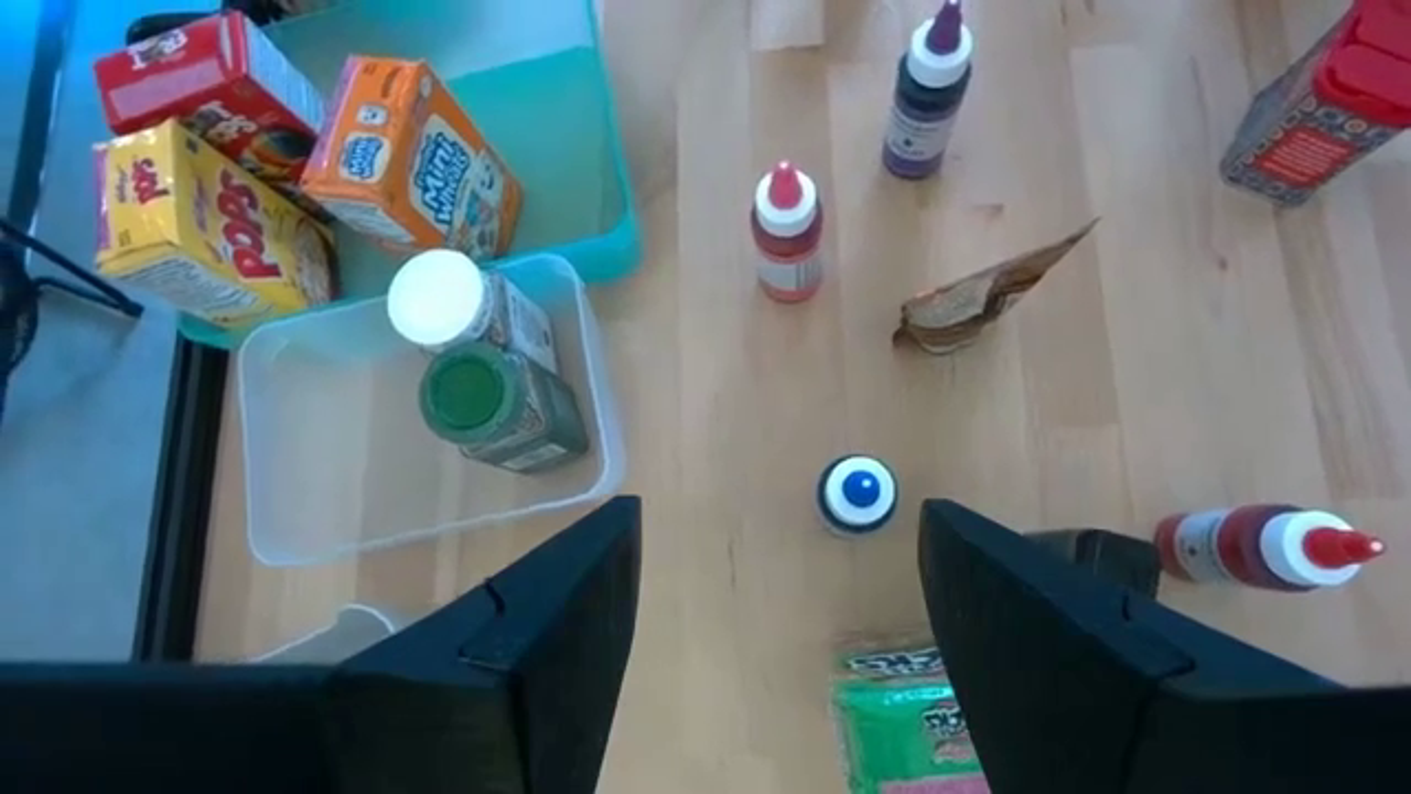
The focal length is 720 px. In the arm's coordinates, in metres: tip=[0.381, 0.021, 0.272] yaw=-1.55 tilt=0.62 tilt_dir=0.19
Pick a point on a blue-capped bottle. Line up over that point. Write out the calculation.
Blue-capped bottle: pixel (854, 484)
Where the gripper would land: (797, 574)
Gap right in the image: about 0.025 m
Gap up in the image: about 0.032 m
Image right, in the arm's axes = (cos(yaw), sin(yaw)) = (cos(-1.55), sin(-1.55)) = (0.021, -1.000)
Image up, in the arm's axes = (-sin(yaw), cos(yaw)) = (1.000, 0.021)
Move = gap right * image right + gap up * image up = 0.025 * (0.021, -1.000) + 0.032 * (1.000, 0.021) = (0.033, -0.024) m
Goal = tip + move = (0.381, 0.021) + (0.033, -0.024) = (0.414, -0.003) m
Length of the move = sqrt(0.033^2 + (-0.024)^2) = 0.041 m
Already lined up (within 0.02 m)? 0.041 >= 0.02, so no
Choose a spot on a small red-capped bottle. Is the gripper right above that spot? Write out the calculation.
Small red-capped bottle: pixel (785, 217)
Where the gripper would land: (797, 574)
Gap right in the image: about 0.000 m
Gap up in the image: about 0.152 m
Image right, in the arm's axes = (cos(yaw), sin(yaw)) = (cos(-1.55), sin(-1.55)) = (0.021, -1.000)
Image up, in the arm's axes = (-sin(yaw), cos(yaw)) = (1.000, 0.021)
Move = gap right * image right + gap up * image up = 0.000 * (0.021, -1.000) + 0.152 * (1.000, 0.021) = (0.152, 0.003) m
Goal = tip + move = (0.381, 0.021) + (0.152, 0.003) = (0.533, 0.024) m
Length of the move = sqrt(0.152^2 + 0.003^2) = 0.152 m
Lined up (within 0.02 m)? 0.152 >= 0.02, so no
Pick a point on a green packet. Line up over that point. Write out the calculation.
Green packet: pixel (909, 750)
Where the gripper would land: (797, 574)
Gap right in the image: about 0.038 m
Gap up in the image: about -0.062 m
Image right, in the arm's axes = (cos(yaw), sin(yaw)) = (cos(-1.55), sin(-1.55)) = (0.021, -1.000)
Image up, in the arm's axes = (-sin(yaw), cos(yaw)) = (1.000, 0.021)
Move = gap right * image right + gap up * image up = 0.038 * (0.021, -1.000) + (-0.062) * (1.000, 0.021) = (-0.061, -0.039) m
Goal = tip + move = (0.381, 0.021) + (-0.061, -0.039) = (0.320, -0.018) m
Length of the move = sqrt((-0.061)^2 + (-0.039)^2) = 0.072 m
Already lined up (within 0.02 m)? 0.072 >= 0.02, so no
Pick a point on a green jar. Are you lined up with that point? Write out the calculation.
Green jar: pixel (497, 404)
Where the gripper would land: (797, 574)
Gap right in the image: about -0.124 m
Gap up in the image: about 0.068 m
Image right, in the arm's axes = (cos(yaw), sin(yaw)) = (cos(-1.55), sin(-1.55)) = (0.021, -1.000)
Image up, in the arm's axes = (-sin(yaw), cos(yaw)) = (1.000, 0.021)
Move = gap right * image right + gap up * image up = -0.124 * (0.021, -1.000) + 0.068 * (1.000, 0.021) = (0.065, 0.125) m
Goal = tip + move = (0.381, 0.021) + (0.065, 0.125) = (0.446, 0.146) m
Length of the move = sqrt(0.065^2 + 0.125^2) = 0.141 m
Lined up (within 0.02 m)? 0.141 >= 0.02, so no
